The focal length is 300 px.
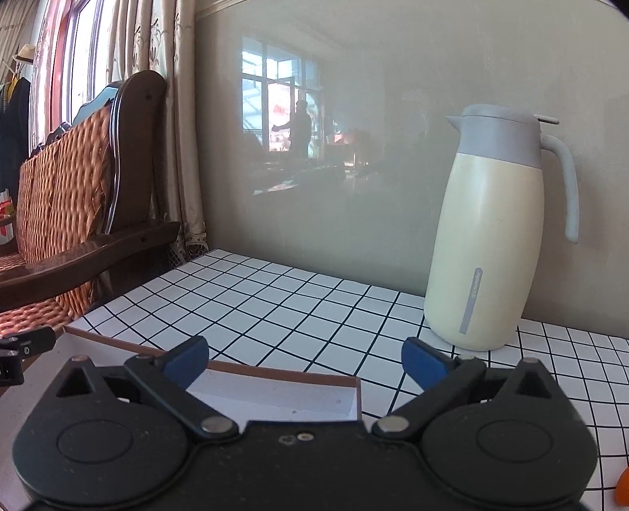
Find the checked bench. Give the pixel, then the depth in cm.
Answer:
[297,301], 42.1 cm

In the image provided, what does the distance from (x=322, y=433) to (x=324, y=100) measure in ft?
1.603

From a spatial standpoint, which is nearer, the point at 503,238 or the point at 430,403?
the point at 430,403

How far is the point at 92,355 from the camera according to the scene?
0.828 ft

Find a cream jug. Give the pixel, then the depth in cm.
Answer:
(490, 253), 26.7 cm

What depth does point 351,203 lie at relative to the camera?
48.2cm

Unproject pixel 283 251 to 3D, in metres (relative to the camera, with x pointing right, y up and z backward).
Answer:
(-0.059, 0.007, -0.575)

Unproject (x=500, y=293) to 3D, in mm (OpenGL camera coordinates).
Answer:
(197, -38, -272)

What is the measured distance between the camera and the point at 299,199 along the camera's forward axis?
52.7 cm

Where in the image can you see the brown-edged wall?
(273,371)

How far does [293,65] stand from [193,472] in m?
0.551

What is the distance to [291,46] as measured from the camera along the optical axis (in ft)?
1.431

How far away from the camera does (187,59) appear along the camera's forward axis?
1.602 feet

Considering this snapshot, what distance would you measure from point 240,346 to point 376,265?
26.5 centimetres

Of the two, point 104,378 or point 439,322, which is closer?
point 104,378

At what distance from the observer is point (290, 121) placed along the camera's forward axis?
1.598 ft

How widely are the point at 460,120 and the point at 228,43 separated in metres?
0.488

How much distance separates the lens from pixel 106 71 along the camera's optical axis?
56.1cm

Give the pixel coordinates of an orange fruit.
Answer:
(626, 485)

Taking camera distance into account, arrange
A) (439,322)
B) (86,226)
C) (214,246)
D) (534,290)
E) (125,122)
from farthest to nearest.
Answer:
(214,246) > (86,226) > (125,122) > (534,290) > (439,322)

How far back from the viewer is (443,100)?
14.25 inches
